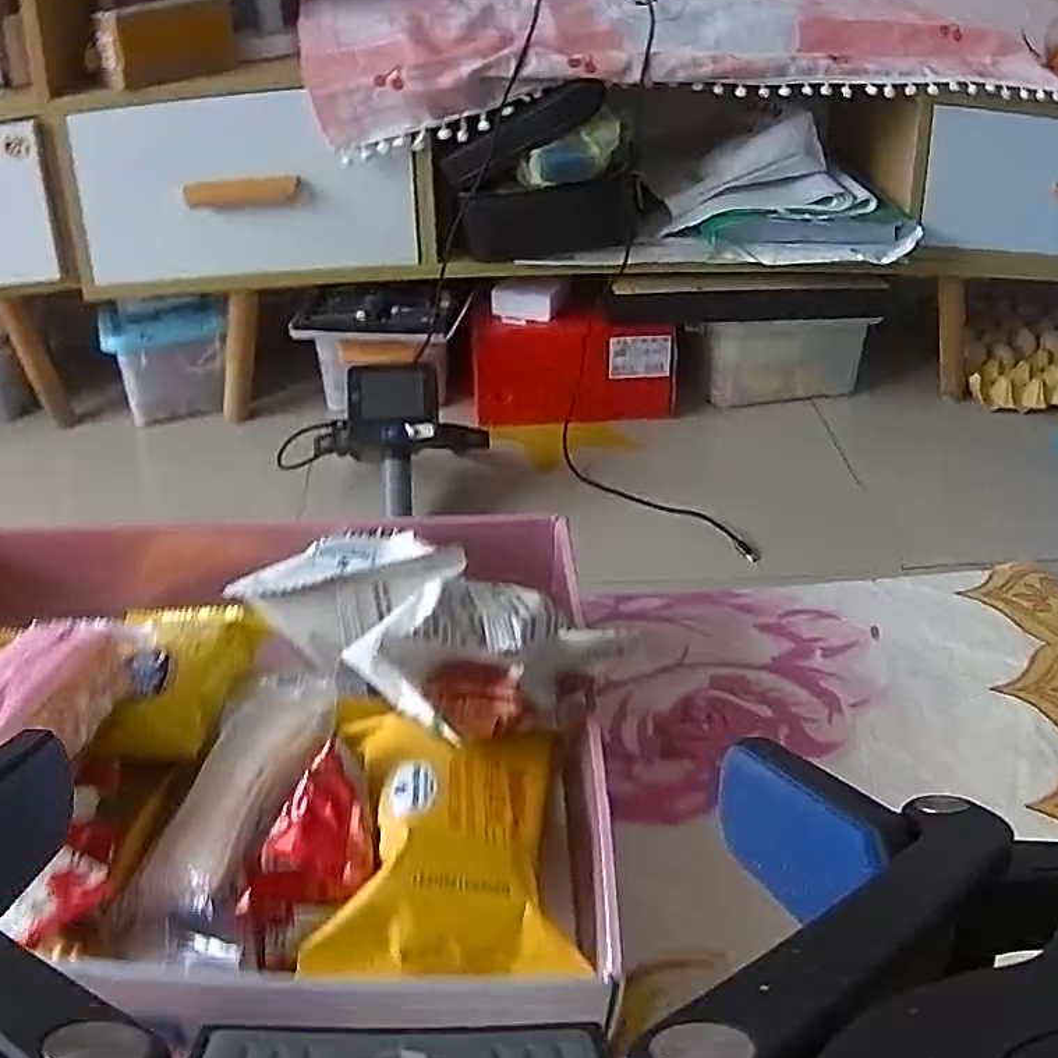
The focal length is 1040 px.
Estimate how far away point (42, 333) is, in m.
1.211
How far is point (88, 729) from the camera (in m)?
0.300
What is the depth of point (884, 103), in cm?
101.5
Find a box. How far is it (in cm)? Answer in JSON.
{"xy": [529, 377], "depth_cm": 113.8}
